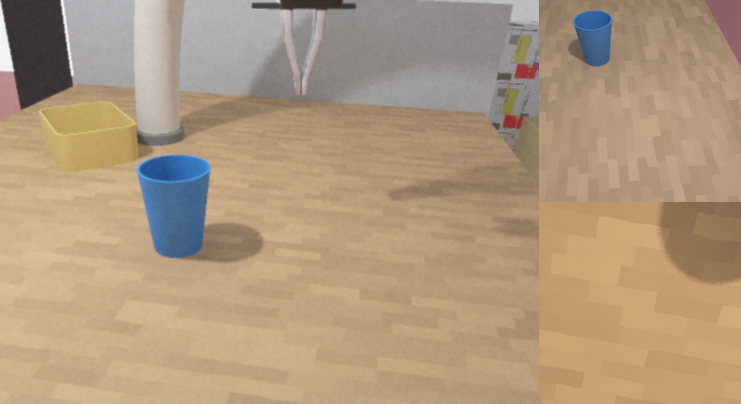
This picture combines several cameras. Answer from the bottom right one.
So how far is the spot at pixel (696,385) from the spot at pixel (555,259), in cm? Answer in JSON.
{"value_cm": 16.0}
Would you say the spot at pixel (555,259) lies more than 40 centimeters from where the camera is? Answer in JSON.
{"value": false}
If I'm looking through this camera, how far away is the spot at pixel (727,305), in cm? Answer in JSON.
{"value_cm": 28.4}
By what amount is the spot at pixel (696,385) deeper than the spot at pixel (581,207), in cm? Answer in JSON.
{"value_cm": 4.4}
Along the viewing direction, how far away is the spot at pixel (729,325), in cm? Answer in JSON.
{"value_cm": 28.8}
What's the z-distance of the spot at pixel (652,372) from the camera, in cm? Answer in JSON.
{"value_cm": 29.3}
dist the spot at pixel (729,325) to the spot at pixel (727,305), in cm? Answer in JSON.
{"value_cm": 1.7}
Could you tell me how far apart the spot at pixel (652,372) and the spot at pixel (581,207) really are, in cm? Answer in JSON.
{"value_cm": 14.6}
